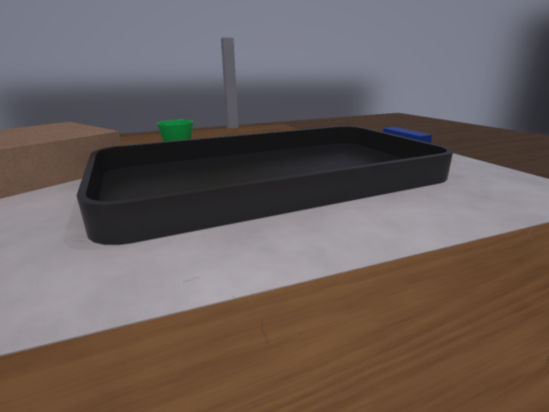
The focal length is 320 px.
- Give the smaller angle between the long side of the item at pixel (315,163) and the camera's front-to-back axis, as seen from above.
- 66 deg.
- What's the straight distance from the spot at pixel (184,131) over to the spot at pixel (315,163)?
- 21.4 cm.
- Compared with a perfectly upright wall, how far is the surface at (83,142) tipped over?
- 0 deg.
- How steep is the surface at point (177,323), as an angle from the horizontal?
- 0 deg.
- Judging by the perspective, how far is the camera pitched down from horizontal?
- 23 deg.
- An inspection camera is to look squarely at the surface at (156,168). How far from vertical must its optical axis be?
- 0 deg.
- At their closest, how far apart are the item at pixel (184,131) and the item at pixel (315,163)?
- 7.8 cm.
